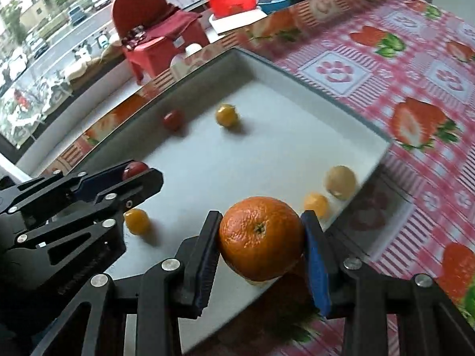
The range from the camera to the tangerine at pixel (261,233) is 9.5 cm.
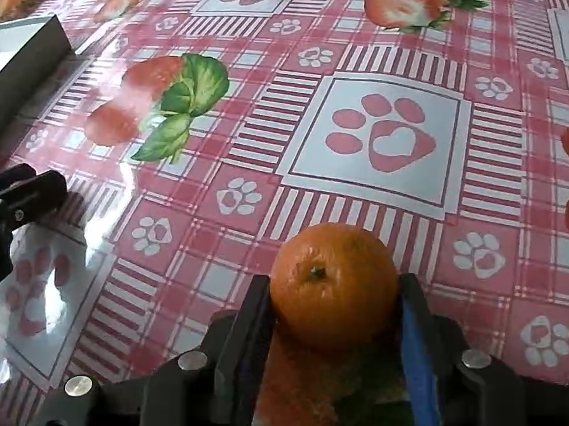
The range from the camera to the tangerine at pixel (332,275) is 10.1 cm.
